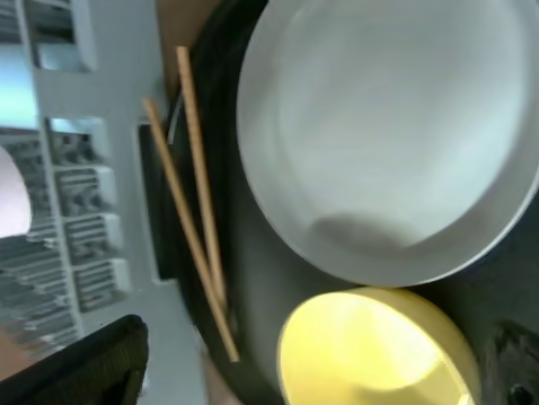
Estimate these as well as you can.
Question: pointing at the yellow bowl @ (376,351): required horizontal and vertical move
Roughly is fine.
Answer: Translate 0.04 meters right and 0.12 meters down.

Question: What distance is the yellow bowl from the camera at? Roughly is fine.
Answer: Somewhere near 0.24 meters.

